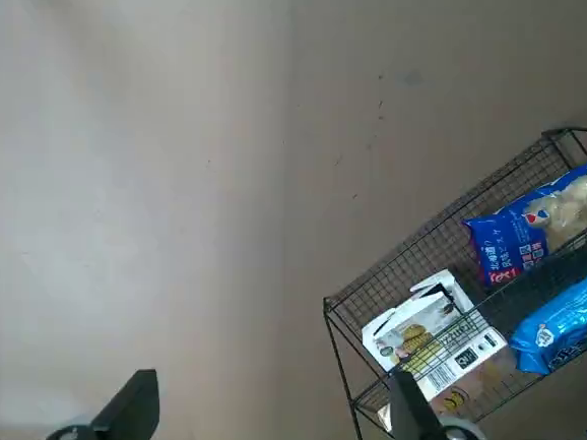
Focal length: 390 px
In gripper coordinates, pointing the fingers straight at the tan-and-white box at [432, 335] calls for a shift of 19.2 cm right and 12.8 cm down.
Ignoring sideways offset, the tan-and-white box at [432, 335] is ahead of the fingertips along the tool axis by 37.8 cm.
